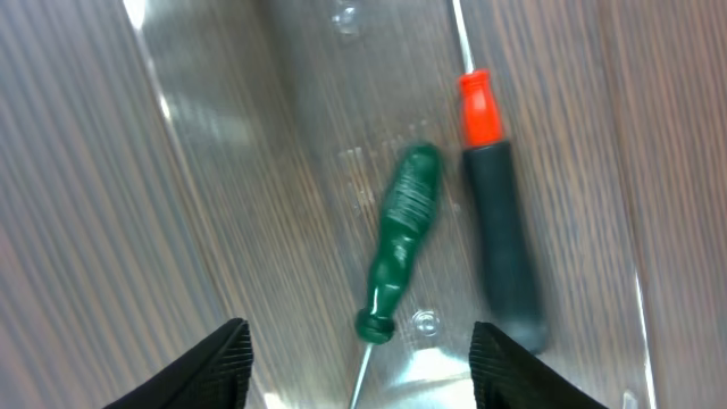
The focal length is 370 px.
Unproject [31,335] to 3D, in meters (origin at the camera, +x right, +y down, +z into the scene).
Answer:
(-0.151, 0.061, 0.168)

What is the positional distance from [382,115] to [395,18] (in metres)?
0.034

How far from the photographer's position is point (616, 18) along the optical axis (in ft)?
0.405

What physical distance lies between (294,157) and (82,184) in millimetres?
91

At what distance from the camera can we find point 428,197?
0.134 m

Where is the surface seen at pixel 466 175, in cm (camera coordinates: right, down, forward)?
(3.9, -1.0, 13.7)

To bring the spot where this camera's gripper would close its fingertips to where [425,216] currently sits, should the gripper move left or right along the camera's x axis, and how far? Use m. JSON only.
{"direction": "right", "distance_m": 0.024}

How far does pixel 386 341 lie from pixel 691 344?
0.118m

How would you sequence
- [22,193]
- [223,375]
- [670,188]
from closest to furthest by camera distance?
1. [223,375]
2. [670,188]
3. [22,193]

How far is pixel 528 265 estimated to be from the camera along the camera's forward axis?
13.6 cm

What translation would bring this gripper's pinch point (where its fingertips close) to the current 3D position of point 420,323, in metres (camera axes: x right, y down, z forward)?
(0.025, 0.014, 0.055)

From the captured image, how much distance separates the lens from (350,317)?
0.152m

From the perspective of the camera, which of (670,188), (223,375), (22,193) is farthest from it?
(22,193)

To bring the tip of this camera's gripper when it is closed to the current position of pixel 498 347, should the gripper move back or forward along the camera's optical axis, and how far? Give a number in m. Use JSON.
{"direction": "back", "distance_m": 0.018}

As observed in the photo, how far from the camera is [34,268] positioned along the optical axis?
16.1 cm

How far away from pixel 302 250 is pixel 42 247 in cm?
11.5

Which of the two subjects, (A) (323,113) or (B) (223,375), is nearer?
(B) (223,375)

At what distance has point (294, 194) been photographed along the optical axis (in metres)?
0.145

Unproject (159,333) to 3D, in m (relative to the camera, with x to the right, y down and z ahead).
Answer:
(-0.089, 0.058, 0.162)

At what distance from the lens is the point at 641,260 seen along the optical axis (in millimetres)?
138

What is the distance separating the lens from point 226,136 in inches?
5.62

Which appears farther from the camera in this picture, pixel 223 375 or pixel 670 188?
pixel 670 188

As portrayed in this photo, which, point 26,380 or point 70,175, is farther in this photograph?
point 26,380

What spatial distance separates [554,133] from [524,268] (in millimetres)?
50

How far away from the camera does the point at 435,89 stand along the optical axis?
13.3 cm

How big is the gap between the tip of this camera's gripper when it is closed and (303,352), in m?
0.073

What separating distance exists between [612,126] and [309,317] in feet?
0.446
